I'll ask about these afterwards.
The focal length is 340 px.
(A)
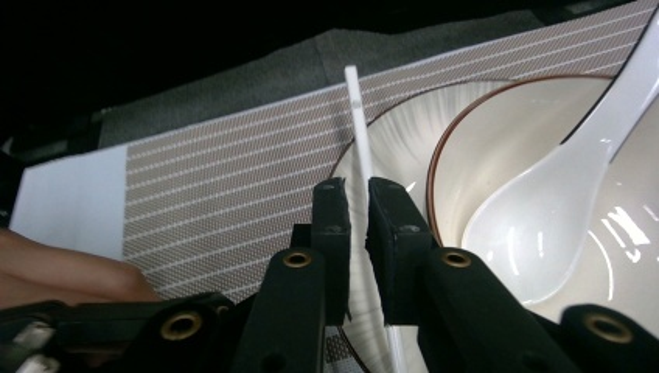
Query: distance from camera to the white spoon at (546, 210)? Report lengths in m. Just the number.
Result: 0.14
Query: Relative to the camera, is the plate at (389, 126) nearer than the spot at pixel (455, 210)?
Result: no
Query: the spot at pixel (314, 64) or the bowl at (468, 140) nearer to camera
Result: bowl at (468, 140)
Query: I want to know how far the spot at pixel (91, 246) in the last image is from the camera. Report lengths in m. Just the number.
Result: 0.21
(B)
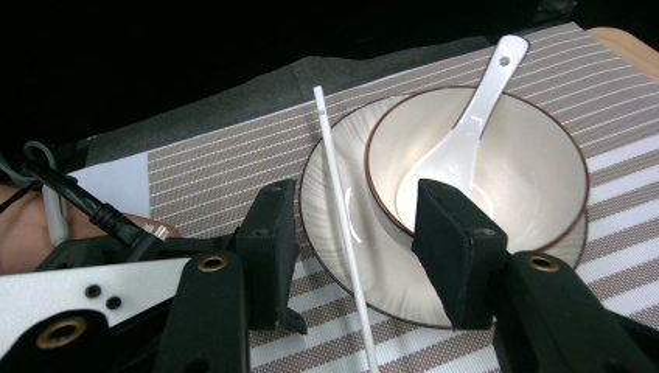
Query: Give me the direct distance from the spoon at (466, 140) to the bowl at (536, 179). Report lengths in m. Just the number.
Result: 0.05
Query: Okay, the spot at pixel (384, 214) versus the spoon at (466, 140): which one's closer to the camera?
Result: spot at pixel (384, 214)
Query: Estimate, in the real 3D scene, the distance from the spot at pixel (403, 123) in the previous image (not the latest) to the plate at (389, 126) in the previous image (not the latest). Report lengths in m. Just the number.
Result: 0.01
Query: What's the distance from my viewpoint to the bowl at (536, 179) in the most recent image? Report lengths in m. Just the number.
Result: 0.20
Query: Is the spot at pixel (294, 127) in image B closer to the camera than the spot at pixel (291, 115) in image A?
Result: no
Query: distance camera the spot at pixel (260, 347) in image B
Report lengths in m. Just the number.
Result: 0.21
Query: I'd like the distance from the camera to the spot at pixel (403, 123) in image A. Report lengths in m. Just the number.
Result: 0.19
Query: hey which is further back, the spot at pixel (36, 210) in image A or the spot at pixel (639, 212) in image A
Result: spot at pixel (36, 210) in image A
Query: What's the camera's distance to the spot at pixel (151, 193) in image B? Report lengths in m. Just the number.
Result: 0.29
